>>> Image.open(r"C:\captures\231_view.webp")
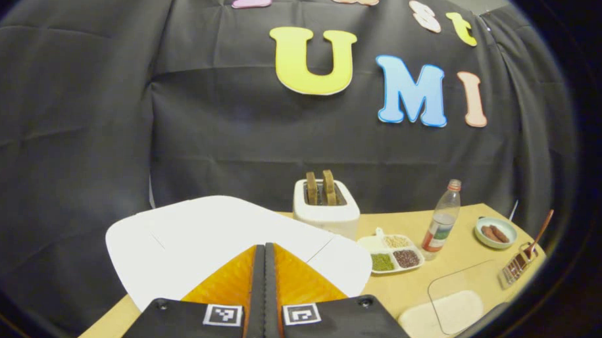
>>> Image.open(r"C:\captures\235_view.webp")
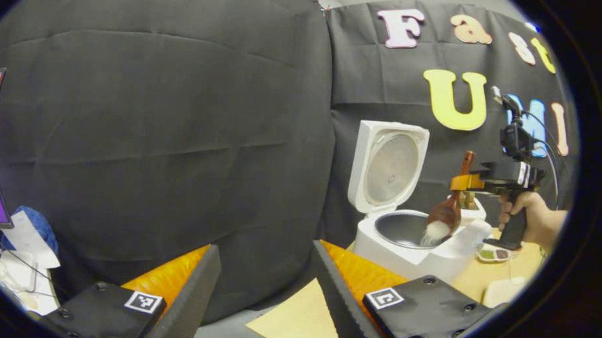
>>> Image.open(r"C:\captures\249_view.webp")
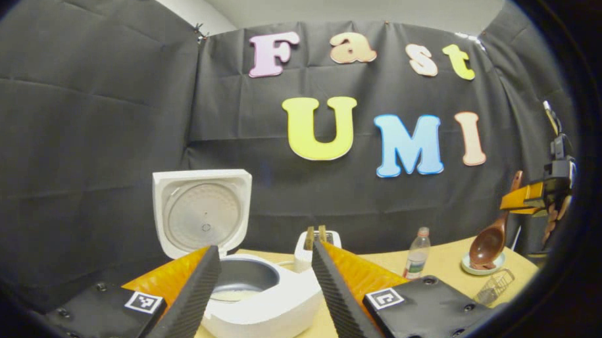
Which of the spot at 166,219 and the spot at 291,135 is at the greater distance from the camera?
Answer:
the spot at 291,135
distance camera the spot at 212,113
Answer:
1043 millimetres
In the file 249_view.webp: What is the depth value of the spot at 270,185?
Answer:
986 millimetres
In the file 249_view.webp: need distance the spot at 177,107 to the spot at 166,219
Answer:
853 millimetres
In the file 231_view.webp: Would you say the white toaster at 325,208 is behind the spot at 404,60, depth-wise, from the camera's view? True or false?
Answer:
false
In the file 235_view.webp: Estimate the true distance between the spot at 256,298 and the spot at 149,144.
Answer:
1068 millimetres
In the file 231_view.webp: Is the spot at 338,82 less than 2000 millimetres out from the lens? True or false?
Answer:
true
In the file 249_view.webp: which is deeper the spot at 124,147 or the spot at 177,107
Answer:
the spot at 177,107
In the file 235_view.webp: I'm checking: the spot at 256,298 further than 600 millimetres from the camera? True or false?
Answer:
true
